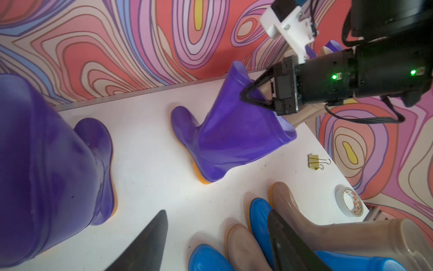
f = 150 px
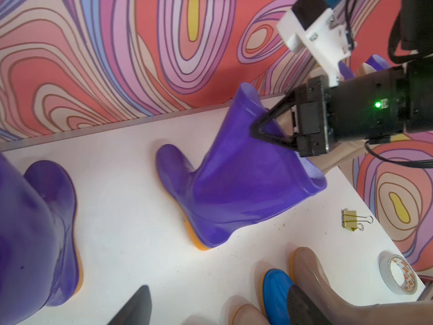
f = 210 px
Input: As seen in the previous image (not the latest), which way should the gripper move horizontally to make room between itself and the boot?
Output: Right.
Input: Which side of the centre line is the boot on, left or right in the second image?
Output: Left.
